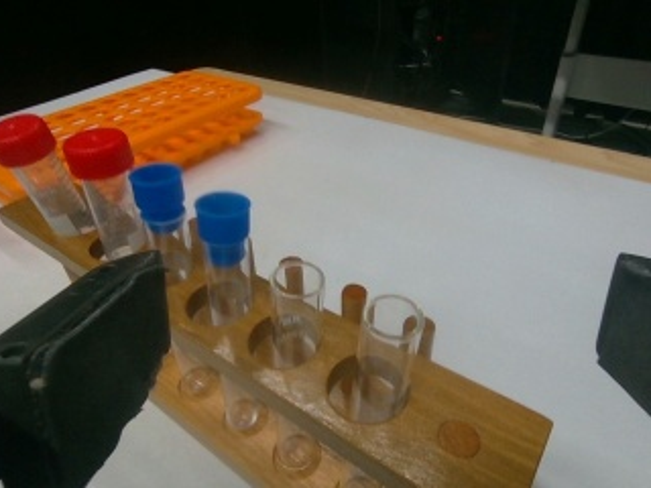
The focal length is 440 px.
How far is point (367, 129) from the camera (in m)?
0.467
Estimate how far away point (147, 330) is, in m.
0.077
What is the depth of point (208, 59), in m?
1.564
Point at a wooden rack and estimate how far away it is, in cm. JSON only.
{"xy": [464, 440], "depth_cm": 10.7}
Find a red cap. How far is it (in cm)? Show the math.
Location: (19, 137)
Opposite edges: (10, 119), (29, 164)
Size in pixels = sqrt((29 - 10)**2 + (164 - 119)**2) = 49 px
Physical size ~ 1.9 cm
Depth = focal length * physical size / size in pixels = 440 * 1.9 / 49 = 17.1 cm
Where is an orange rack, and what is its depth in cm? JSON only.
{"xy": [184, 116], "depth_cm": 39.1}
